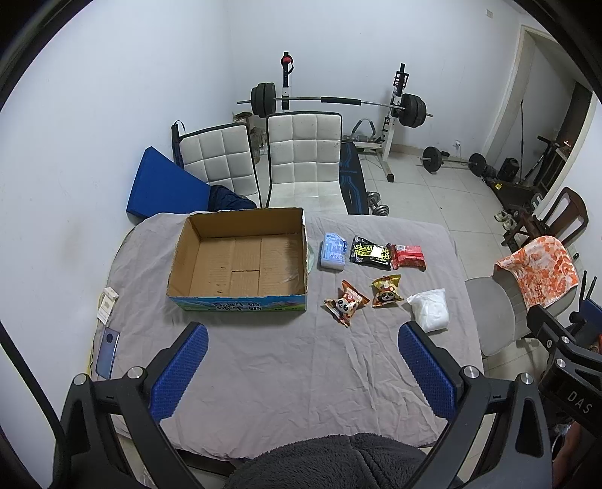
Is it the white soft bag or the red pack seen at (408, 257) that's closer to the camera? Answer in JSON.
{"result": "white soft bag"}

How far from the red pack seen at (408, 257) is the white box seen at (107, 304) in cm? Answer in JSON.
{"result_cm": 92.9}

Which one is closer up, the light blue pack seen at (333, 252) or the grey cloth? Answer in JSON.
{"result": "grey cloth"}

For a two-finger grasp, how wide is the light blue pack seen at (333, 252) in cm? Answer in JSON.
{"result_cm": 7.1}

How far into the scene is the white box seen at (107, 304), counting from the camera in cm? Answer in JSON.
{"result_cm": 51.1}

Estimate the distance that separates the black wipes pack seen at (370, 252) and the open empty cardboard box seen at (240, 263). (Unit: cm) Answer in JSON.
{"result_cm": 37.3}

